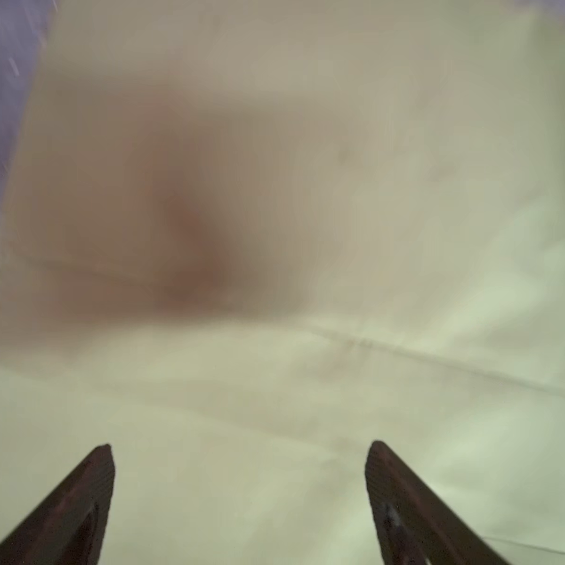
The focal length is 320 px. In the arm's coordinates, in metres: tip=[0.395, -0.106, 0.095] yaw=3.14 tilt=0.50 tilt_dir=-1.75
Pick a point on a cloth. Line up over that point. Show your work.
Cloth: at (348, 226)
Going straight down, the gripper lands at: (226, 381)
Error right in the picture ≈ 0.068 m
Error up in the picture ≈ 0.080 m
Picture right, in the arm's axes = (cos(yaw), sin(yaw)) = (cos(3.14), sin(3.14)) = (-1.000, 0.002)
Picture up, in the arm's axes = (-sin(yaw), cos(yaw)) = (-0.002, -1.000)
Move = error right × picture right + error up × picture up = 0.068 × (-1.000, 0.002) + 0.080 × (-0.002, -1.000) = (-0.068, -0.080) m
Target = tip + move = (0.395, -0.106) + (-0.068, -0.080) = (0.327, -0.186) m
Distance to move = √((-0.068)² + (-0.080)²) = 0.105 m
Already lined up (within 0.02 m)? 0.105 ≥ 0.02, so no
